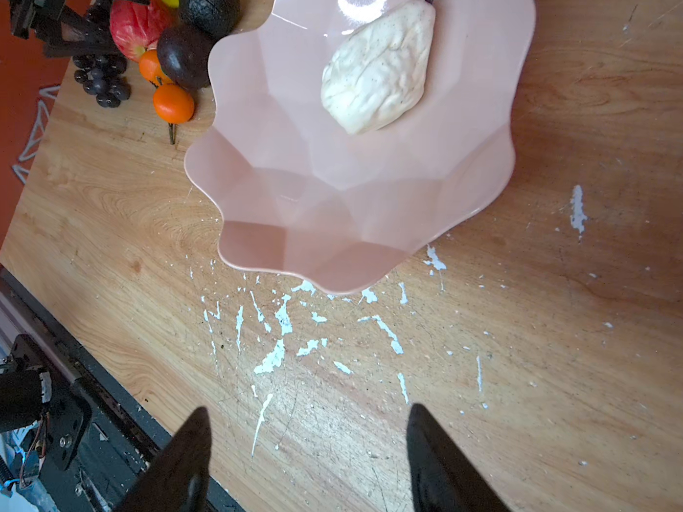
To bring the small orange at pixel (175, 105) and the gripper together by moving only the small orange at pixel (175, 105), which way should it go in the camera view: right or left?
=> right
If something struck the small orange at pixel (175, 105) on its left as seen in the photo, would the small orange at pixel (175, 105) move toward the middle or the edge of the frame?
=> the middle
